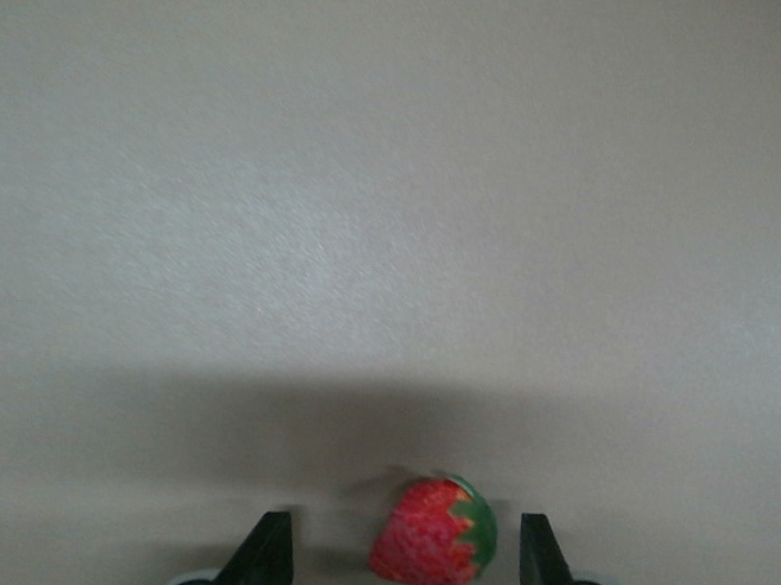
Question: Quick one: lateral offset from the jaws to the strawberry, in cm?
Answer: right 1.0 cm

